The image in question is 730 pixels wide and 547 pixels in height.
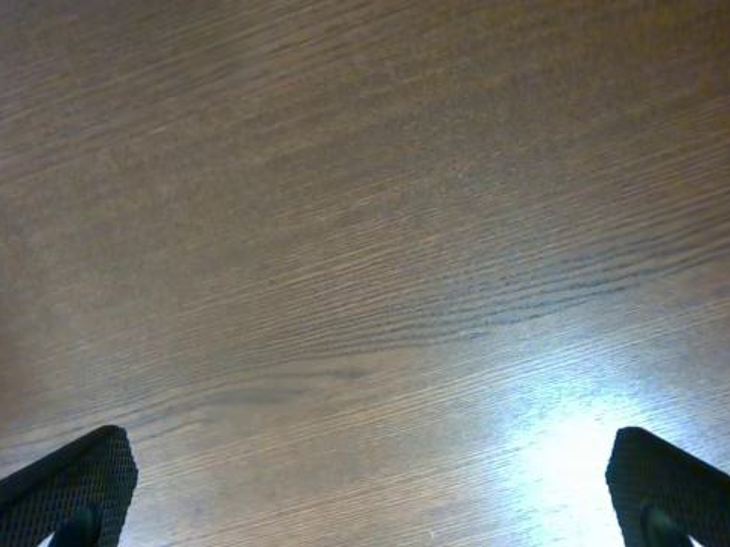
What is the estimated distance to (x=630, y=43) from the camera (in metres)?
0.25

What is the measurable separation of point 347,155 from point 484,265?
0.10 meters

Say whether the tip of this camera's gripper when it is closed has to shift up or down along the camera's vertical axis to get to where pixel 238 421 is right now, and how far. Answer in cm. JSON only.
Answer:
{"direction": "down", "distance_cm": 5.6}

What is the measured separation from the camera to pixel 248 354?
11.50 inches

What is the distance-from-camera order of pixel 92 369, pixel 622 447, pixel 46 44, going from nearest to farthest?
1. pixel 622 447
2. pixel 46 44
3. pixel 92 369

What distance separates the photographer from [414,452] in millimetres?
301

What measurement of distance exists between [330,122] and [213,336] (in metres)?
0.14

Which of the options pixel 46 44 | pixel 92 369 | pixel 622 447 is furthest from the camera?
pixel 92 369

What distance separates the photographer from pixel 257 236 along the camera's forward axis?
10.97 inches

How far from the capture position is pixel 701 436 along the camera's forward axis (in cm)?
29.5

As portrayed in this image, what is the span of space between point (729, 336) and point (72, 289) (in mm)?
384

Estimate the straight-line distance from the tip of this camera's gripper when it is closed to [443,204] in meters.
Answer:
0.20

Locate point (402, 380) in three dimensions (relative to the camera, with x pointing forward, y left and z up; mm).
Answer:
(293, -22, -64)

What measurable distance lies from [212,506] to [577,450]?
230 mm

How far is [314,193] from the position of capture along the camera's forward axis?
27.3 centimetres

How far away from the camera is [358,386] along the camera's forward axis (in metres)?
0.29

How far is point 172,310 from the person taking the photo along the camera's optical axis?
28.8cm

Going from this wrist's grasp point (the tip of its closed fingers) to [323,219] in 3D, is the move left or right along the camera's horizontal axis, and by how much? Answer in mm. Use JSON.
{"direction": "left", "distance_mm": 24}

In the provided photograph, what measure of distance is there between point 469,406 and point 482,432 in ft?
0.06

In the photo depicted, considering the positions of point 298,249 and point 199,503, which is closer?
point 298,249

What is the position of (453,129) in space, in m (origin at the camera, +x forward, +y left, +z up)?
(0.265, -0.048, 0.077)

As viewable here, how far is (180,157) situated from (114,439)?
212 mm

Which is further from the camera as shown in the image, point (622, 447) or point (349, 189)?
point (349, 189)

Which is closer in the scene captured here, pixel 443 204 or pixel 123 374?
pixel 443 204

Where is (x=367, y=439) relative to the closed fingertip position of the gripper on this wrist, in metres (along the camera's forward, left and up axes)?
(0.206, -0.001, -0.067)

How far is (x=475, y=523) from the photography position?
31.0 cm

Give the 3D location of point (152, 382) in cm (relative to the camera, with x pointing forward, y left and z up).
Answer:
(29.7, 12.8, -6.5)
